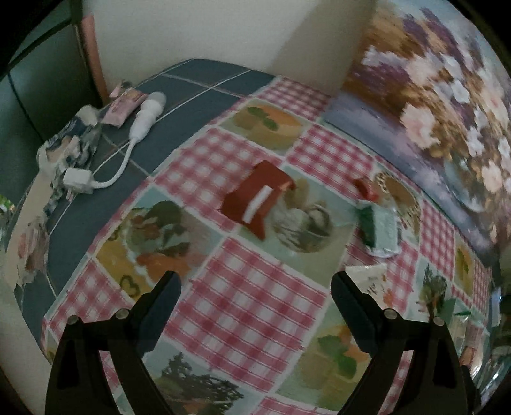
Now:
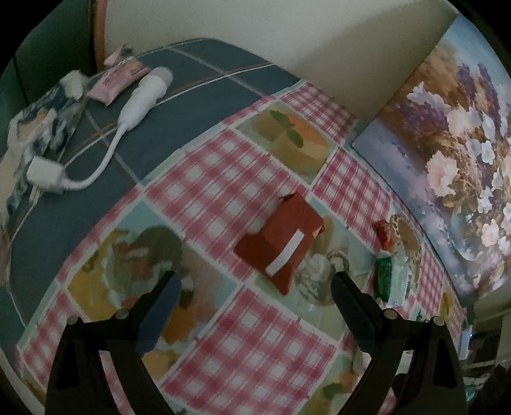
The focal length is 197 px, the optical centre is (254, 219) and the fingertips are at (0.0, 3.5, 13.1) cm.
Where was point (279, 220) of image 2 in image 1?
[249, 182]
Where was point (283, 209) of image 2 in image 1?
[253, 174]
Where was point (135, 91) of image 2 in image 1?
[138, 113]
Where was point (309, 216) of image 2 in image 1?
[275, 175]
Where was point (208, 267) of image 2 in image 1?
[200, 224]
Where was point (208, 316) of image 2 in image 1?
[200, 261]
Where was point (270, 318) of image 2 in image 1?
[253, 261]
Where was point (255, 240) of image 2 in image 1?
[230, 198]
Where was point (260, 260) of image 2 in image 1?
[238, 213]
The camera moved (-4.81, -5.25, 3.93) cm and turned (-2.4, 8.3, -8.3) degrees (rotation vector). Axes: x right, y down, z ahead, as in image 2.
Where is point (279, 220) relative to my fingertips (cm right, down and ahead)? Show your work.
Same point in image 1: (249, 182)
Lens distortion: small
Without the rotation = (249, 182) rotated by (2.4, -8.3, 8.3) degrees = (226, 170)
Shift in x = 226 - 279 = -53 px
Pixels from centre = 226 - 254 = -28 px
Depth = (focal length × move right - pixels from centre × move ahead) / shift = (197 × (-4.81) - (-28) × 3.93) / (-53) = (-947.57 - (-110.04)) / (-53) = -837.53 / (-53) = 15.8 cm
Right of the camera = (x - centre x) × depth / focal length = (279 - 254) × 15.8 / 197 = 2.0 cm
Down from the camera = (y - centre y) × depth / focal length = (220 - 219) × 15.8 / 197 = 0.1 cm
Offset = (right, down, depth) - fingertips = (2.0, 0.1, 15.8) - (0.0, 3.5, 13.1) = (2.0, -3.4, 2.7) cm
If I closed now, would that point be between the fingertips? no
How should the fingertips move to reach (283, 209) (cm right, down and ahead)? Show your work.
Same point in image 1: (253, 174)
Lens distortion: small
Without the rotation = (253, 174) rotated by (2.4, -8.3, 8.3) degrees = (231, 163)
Shift in x = 231 - 283 = -52 px
Pixels from centre = 231 - 254 = -23 px
Depth = (focal length × move right - pixels from centre × move ahead) / shift = (197 × (-4.81) - (-23) × 3.93) / (-52) = (-947.57 - (-90.39)) / (-52) = -857.18 / (-52) = 16.5 cm
Right of the camera = (x - centre x) × depth / focal length = (283 - 254) × 16.5 / 197 = 2.4 cm
Down from the camera = (y - centre y) × depth / focal length = (209 - 219) × 16.5 / 197 = -0.8 cm
Offset = (right, down, depth) - fingertips = (2.4, -0.8, 16.5) - (0.0, 3.5, 13.1) = (2.4, -4.3, 3.4) cm
If I closed now, would that point be between the fingertips? no
